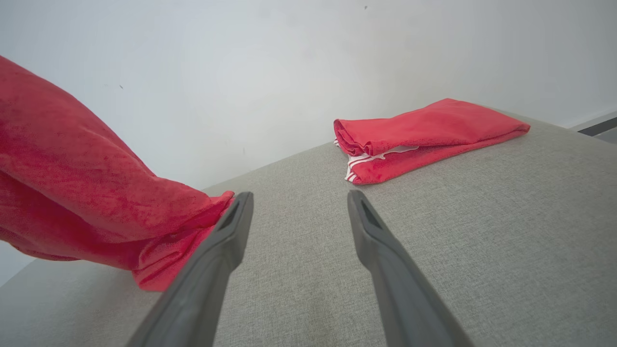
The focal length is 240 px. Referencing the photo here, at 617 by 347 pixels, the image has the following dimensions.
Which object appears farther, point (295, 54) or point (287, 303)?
point (295, 54)

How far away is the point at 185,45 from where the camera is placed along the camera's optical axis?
1.644 feet

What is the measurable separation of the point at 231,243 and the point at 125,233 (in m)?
0.206

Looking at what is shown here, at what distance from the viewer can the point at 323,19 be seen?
0.500 meters

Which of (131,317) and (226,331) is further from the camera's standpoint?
(131,317)

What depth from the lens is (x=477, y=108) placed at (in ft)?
1.069

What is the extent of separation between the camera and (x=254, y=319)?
0.628 feet

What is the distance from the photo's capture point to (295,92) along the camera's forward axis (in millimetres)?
566

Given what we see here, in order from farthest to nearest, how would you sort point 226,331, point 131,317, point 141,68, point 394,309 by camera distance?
point 141,68
point 131,317
point 226,331
point 394,309

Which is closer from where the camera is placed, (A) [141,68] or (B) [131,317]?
(B) [131,317]

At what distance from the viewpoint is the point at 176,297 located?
2.41 inches

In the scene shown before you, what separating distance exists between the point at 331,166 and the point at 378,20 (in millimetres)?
391

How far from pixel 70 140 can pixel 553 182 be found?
0.418 meters

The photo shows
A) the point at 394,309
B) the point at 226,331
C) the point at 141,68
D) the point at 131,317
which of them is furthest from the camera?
the point at 141,68

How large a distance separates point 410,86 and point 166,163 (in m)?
0.659

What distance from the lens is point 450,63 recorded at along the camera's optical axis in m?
0.560

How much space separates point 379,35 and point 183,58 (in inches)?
17.27

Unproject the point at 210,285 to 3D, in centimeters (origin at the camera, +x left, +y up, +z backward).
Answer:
(2.9, -2.7, -6.8)

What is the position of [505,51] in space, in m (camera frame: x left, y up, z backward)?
(-0.480, 0.342, -0.550)

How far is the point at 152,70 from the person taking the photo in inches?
20.37

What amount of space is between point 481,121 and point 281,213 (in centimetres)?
27.9

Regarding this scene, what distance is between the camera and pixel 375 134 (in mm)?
311

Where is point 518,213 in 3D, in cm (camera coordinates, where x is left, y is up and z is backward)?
(-17.9, -1.8, -19.5)
